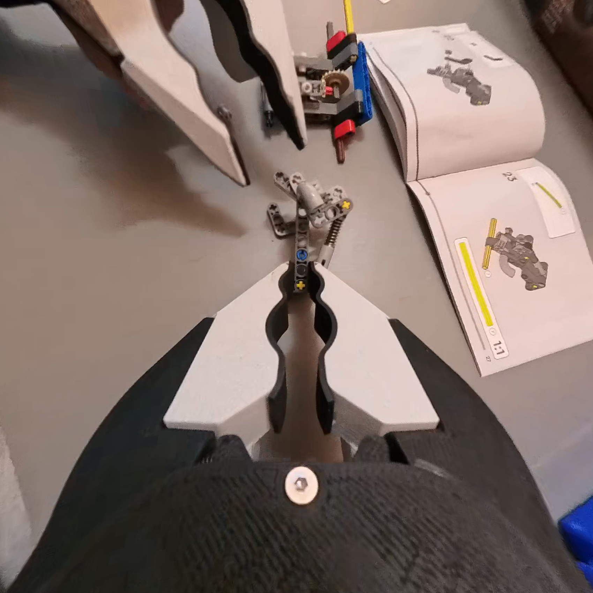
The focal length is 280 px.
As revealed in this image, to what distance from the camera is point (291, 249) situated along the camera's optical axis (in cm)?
17.7

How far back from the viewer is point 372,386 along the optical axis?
72 millimetres

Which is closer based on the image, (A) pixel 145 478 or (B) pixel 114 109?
(A) pixel 145 478

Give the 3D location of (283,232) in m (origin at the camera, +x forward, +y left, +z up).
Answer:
(0.175, 0.008, 0.041)

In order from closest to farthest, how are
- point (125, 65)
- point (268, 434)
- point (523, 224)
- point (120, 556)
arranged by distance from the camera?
1. point (120, 556)
2. point (125, 65)
3. point (268, 434)
4. point (523, 224)

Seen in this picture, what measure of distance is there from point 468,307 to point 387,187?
0.095 meters

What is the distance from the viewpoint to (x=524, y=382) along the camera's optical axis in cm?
17.0

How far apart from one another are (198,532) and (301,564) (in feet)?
0.054

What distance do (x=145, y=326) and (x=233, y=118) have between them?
0.151 m

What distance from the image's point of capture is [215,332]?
8.9cm

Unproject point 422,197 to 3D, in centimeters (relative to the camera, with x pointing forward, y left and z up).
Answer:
(18.4, -8.4, 6.6)

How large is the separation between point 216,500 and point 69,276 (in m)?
0.172

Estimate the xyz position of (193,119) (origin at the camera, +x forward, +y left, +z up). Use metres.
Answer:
(0.121, 0.045, 0.077)

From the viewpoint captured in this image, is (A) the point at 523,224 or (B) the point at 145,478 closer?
(B) the point at 145,478

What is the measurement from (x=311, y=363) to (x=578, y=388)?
16.6 centimetres

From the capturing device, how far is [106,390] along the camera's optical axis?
6.07 inches

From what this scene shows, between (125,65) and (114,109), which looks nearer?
(125,65)

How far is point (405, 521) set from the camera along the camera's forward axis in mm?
46

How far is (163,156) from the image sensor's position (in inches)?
7.26

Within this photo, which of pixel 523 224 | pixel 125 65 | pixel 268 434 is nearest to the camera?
pixel 125 65

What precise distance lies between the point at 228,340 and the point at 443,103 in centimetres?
20.7

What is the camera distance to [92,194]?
17.6 cm

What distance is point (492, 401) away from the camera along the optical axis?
16.6 cm
